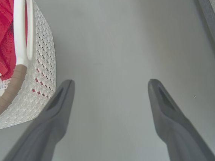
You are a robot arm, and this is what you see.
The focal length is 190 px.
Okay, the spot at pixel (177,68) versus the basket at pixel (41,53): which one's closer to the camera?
the basket at pixel (41,53)
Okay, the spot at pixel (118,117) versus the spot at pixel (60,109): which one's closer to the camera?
the spot at pixel (60,109)
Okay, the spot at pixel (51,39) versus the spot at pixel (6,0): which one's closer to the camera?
the spot at pixel (6,0)
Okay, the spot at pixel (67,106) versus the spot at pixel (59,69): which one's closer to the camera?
the spot at pixel (67,106)
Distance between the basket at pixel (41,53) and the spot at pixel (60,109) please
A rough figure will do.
0.19 m
